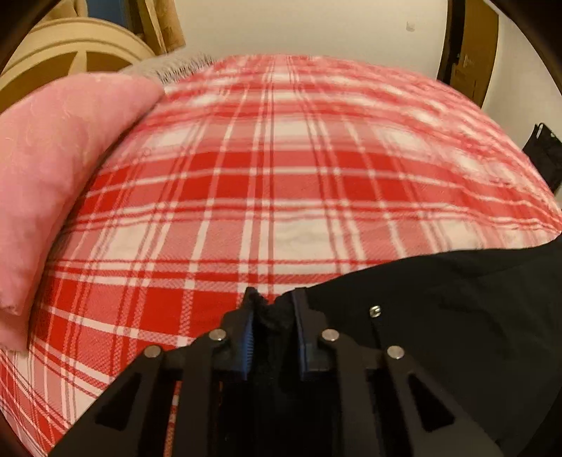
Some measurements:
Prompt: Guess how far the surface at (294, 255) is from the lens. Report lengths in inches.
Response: 6.1 inches.

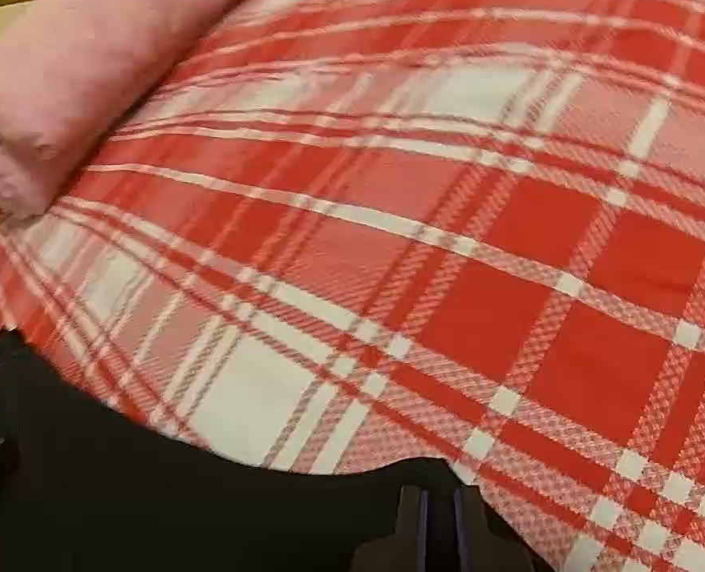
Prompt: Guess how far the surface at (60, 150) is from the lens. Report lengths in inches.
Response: 16.7 inches.

